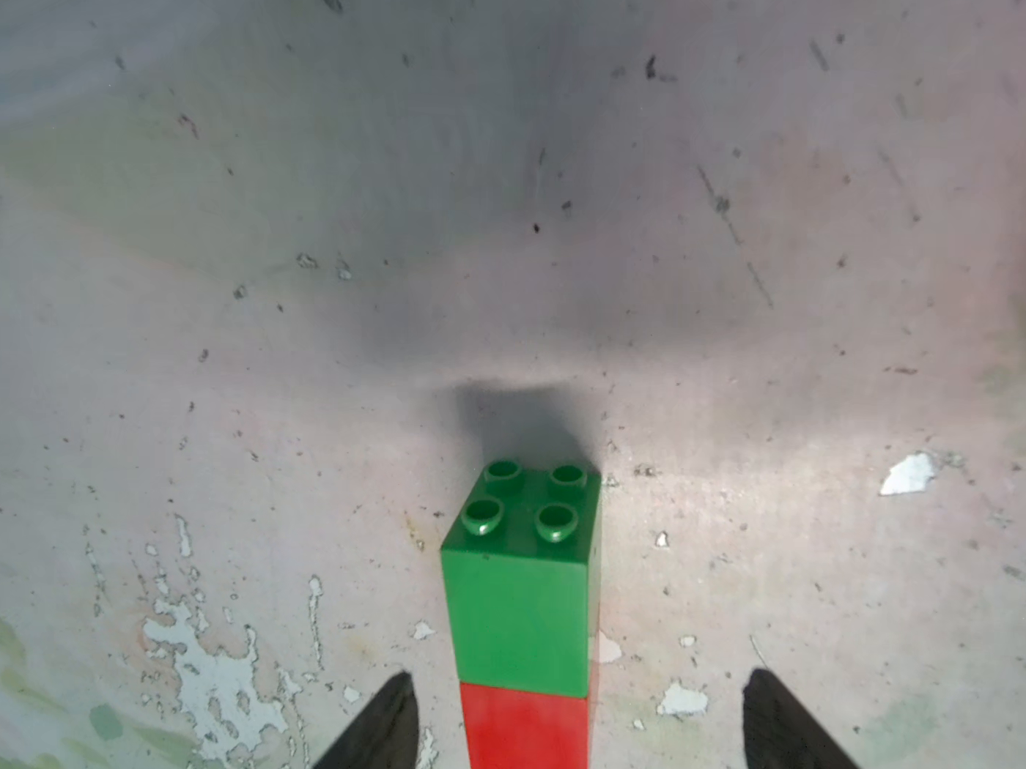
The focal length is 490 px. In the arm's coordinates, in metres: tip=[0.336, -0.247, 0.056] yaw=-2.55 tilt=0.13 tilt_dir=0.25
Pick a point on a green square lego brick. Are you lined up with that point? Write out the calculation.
Green square lego brick: at (517, 582)
Spot straight below the gripper: (585, 637)
Gap right in the image ≈ -0.013 m
Gap up in the image ≈ 0.013 m
Image right, in the arm's axes = (cos(yaw), sin(yaw)) = (cos(-2.55), sin(-2.55)) = (-0.830, -0.558)
Image up, in the arm's axes = (-sin(yaw), cos(yaw)) = (0.558, -0.830)
Move = gap right * image right + gap up * image up = -0.013 * (-0.830, -0.558) + 0.013 * (0.558, -0.830) = (0.018, -0.004) m
New position = tip + move = (0.336, -0.247) + (0.018, -0.004) = (0.354, -0.251) m
Distance to move = sqrt(0.018^2 + (-0.004)^2) = 0.018 m
Lined up (within 0.02 m)? 0.018 < 0.02, so yes
